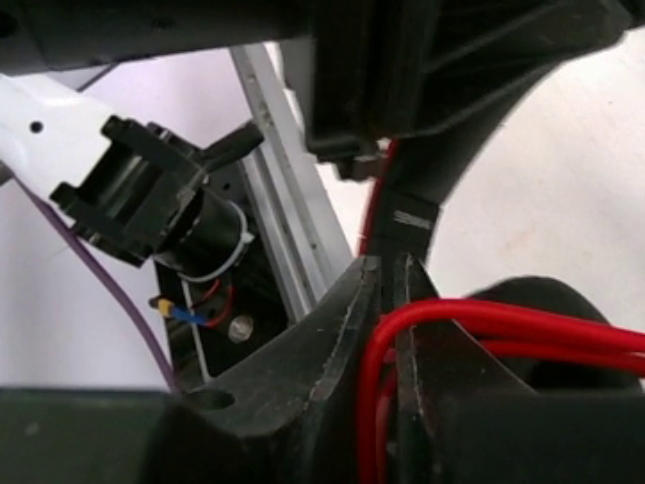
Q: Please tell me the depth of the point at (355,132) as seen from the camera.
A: 0.150 m from the camera.
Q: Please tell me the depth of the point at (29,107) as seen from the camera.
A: 0.396 m from the camera.
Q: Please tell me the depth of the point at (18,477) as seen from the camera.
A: 0.035 m from the camera.
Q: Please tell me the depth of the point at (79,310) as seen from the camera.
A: 0.609 m from the camera.
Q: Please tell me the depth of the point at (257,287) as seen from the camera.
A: 0.512 m from the camera.
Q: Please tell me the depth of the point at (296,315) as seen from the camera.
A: 0.110 m from the camera.
